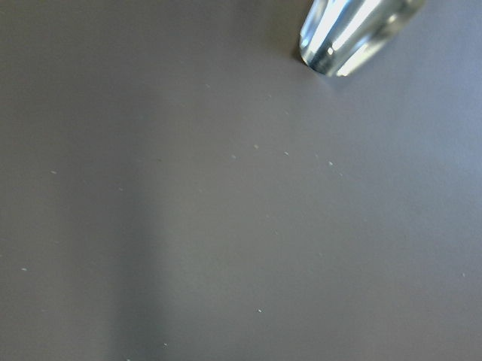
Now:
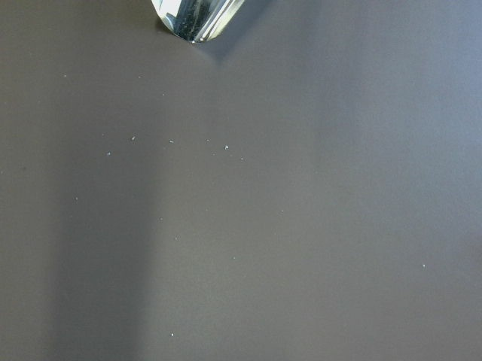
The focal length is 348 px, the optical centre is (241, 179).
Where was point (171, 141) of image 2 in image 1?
[285, 154]
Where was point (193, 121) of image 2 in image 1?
[307, 139]
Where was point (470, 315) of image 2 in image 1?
out of view
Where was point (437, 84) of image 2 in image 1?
out of view
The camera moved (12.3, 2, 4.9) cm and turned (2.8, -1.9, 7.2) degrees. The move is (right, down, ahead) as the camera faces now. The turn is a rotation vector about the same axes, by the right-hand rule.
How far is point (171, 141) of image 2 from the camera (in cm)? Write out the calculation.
In image 1: (285, 154)
Lens distortion: small
Without the rotation = (285, 154) rotated by (-2.8, 1.9, -7.2) degrees = (294, 165)
Shift in x = 294 − 171 = 123 px
Pixels from centre = 294 − 241 = 53 px
Depth = (focal length × move right − pixels from centre × move ahead) ÷ shift = (348 × 12.3 − 53 × 4.9) ÷ 123 = (4280.4 − 259.7) ÷ 123 = 4020.7 ÷ 123 = 32.7 cm
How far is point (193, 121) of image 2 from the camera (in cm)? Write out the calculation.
In image 1: (307, 139)
Lens distortion: small
Without the rotation = (307, 139) rotated by (-2.8, 1.9, -7.2) degrees = (314, 147)
Shift in x = 314 − 193 = 121 px
Pixels from centre = 314 − 241 = 73 px
Depth = (focal length × move right − pixels from centre × move ahead) ÷ shift = (348 × 12.3 − 73 × 4.9) ÷ 121 = (4280.4 − 357.7) ÷ 121 = 3922.7 ÷ 121 = 32.4 cm
